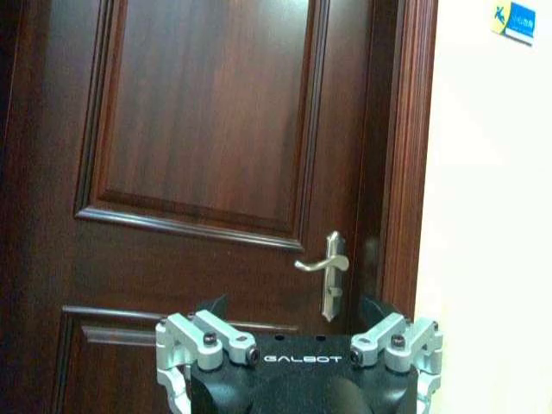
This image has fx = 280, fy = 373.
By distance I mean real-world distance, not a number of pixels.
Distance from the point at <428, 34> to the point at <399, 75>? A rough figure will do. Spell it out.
Eighty-three millimetres.

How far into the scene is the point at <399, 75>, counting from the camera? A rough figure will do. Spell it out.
Five hundred forty-five millimetres.

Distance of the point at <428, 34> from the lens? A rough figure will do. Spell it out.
Five hundred forty-five millimetres.

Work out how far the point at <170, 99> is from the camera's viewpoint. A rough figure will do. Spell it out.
Five hundred thirty-five millimetres.

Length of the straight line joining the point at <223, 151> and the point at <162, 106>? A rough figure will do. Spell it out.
One hundred twenty-nine millimetres.

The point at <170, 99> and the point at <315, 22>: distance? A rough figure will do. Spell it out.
Three hundred thirty millimetres.

